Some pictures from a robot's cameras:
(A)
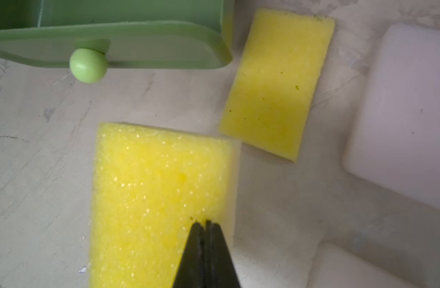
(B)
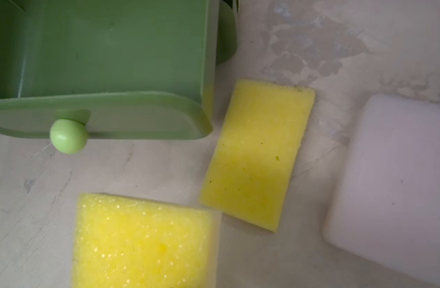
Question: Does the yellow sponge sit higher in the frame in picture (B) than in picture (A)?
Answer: no

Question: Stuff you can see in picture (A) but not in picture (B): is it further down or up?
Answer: down

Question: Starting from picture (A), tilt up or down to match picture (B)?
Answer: up

